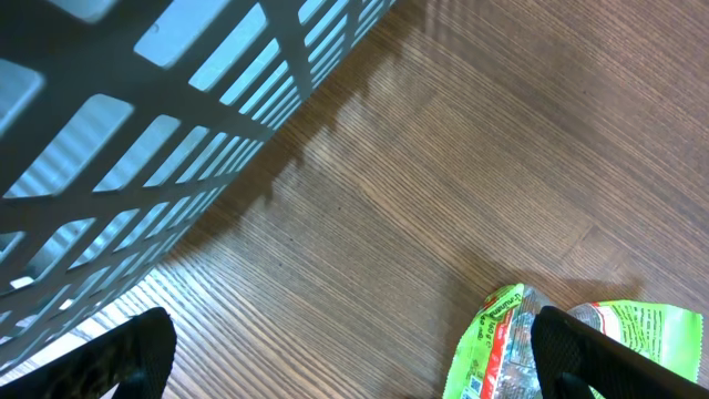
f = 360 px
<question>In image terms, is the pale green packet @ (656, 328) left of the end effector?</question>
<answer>No.</answer>
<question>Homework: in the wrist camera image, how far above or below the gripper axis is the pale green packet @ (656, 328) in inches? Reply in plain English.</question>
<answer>About 5 in down.</answer>
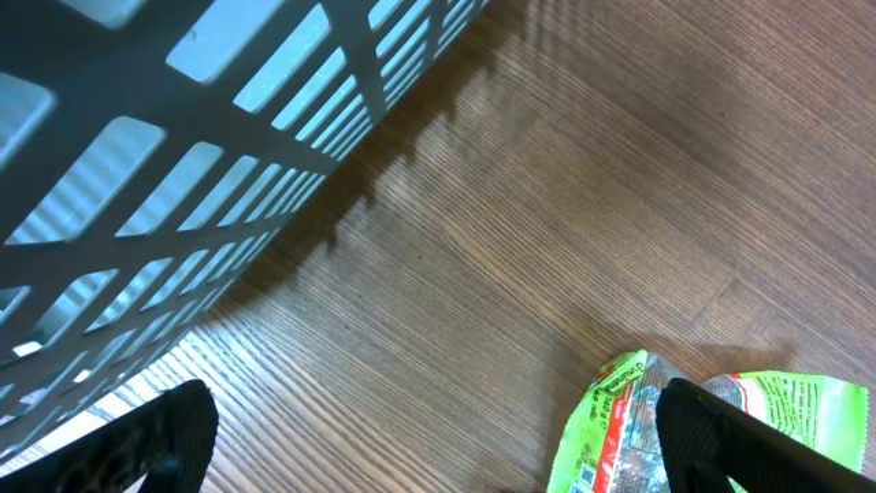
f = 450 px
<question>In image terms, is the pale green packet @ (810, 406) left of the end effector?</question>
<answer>No.</answer>
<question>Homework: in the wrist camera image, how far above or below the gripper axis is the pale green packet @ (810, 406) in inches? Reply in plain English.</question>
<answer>About 5 in down.</answer>
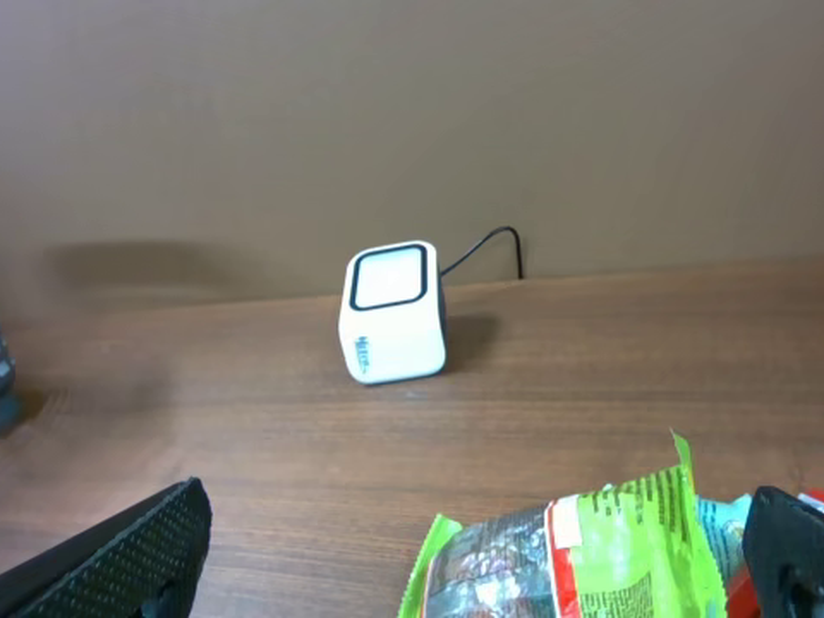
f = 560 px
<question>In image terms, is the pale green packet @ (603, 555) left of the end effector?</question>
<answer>No.</answer>
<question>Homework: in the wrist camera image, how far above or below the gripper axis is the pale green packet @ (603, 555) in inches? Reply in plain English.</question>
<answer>About 5 in down.</answer>
